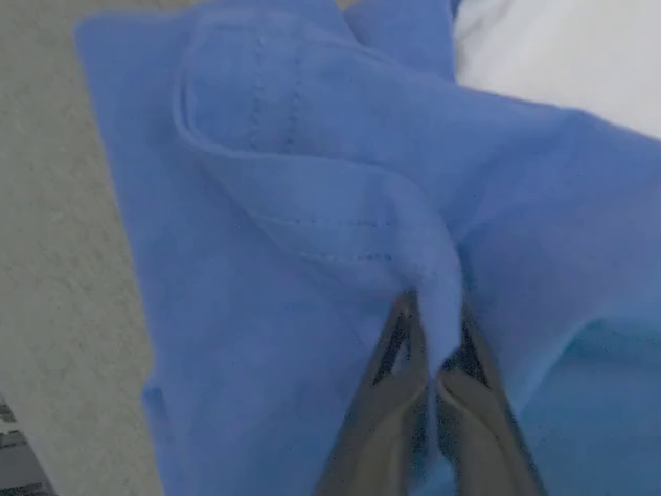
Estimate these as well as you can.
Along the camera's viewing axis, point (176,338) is 11.6 cm out.
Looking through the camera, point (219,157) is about 10.9 cm away.
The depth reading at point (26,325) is 17.3 cm.
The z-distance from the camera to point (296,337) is 10.9 cm.
